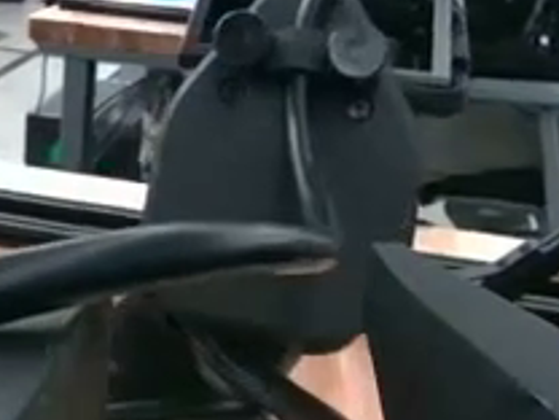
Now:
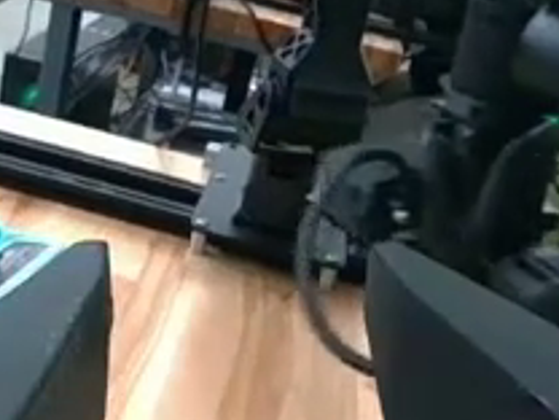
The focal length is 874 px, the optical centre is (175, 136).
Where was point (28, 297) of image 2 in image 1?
moved
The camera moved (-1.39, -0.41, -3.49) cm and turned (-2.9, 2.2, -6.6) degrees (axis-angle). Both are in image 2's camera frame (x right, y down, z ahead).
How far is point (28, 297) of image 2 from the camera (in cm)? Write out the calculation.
Match in image 1: it moved, so can't triangulate
Estimated depth ≈ 8.6 cm
